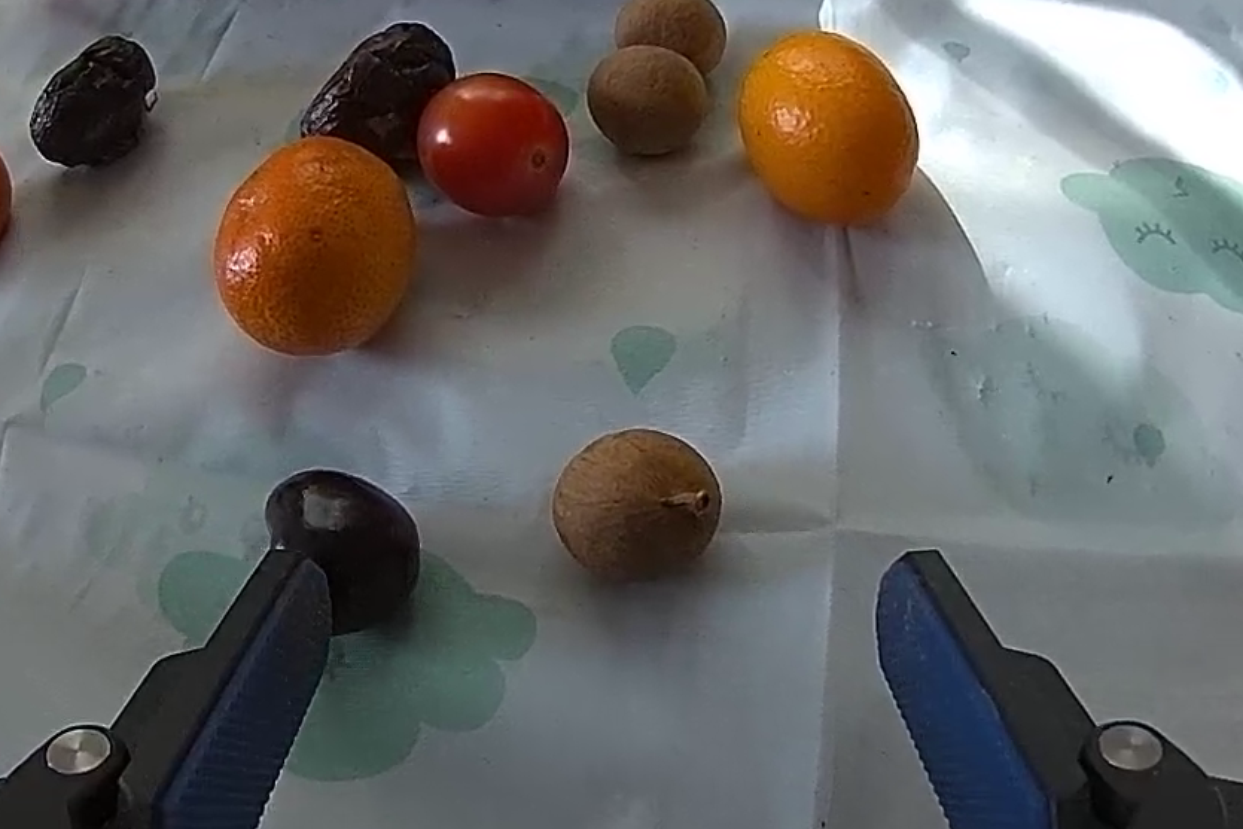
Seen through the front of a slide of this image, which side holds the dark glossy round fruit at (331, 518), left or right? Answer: left
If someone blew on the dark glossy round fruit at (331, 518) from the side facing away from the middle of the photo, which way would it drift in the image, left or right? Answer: right
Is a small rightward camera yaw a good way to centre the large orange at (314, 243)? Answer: no
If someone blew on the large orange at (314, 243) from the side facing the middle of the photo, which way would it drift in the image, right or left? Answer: left
